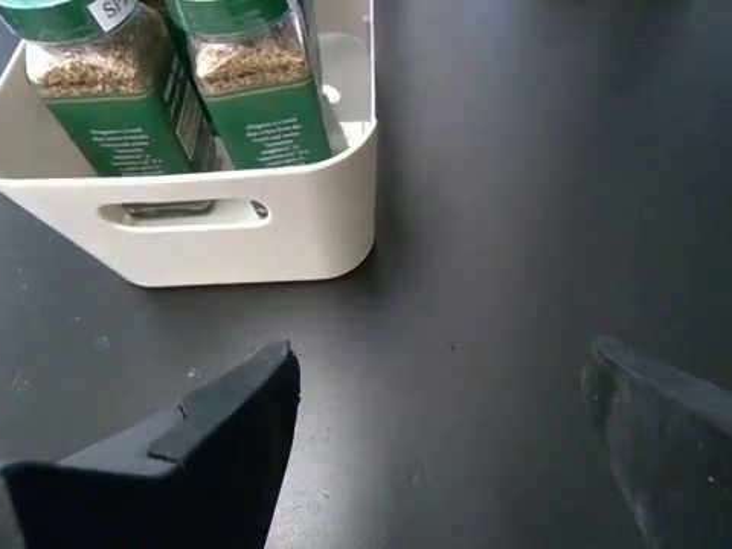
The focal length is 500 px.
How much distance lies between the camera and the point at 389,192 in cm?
25.6

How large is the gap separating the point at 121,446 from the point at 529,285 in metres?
0.19

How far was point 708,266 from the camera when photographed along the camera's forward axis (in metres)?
0.22

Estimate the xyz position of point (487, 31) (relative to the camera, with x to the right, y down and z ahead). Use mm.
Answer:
(79, -159, 319)

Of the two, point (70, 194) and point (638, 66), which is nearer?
point (70, 194)

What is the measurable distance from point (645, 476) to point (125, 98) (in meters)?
0.20

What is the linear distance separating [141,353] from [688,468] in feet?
0.69

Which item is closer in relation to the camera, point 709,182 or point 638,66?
point 709,182

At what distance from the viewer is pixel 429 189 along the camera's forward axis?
255 millimetres

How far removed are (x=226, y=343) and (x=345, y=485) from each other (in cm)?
8.0

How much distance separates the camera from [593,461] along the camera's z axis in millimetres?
181

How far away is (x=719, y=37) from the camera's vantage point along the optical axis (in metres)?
0.30

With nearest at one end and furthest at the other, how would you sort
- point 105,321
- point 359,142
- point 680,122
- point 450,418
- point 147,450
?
point 147,450, point 359,142, point 450,418, point 105,321, point 680,122

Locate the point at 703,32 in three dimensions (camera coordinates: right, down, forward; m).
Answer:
(0.216, -0.155, 0.302)

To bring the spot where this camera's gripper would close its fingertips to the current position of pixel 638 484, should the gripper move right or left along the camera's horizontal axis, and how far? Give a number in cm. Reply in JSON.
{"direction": "right", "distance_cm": 3.1}

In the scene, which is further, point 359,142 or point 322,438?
point 322,438

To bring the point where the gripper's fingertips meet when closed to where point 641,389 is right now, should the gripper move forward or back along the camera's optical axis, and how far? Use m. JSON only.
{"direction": "back", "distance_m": 0.028}

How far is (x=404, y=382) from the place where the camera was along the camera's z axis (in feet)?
0.67

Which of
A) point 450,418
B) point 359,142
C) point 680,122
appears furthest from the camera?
point 680,122

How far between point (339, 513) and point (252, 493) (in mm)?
115

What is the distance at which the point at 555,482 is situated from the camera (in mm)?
179

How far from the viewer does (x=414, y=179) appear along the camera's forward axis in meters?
0.26

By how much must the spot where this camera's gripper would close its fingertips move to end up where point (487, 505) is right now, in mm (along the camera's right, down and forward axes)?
(28, 64, 69)

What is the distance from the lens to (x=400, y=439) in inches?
7.57

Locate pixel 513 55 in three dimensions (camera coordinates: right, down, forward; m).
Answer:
(0.092, -0.137, 0.304)

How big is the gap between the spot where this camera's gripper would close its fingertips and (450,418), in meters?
0.10
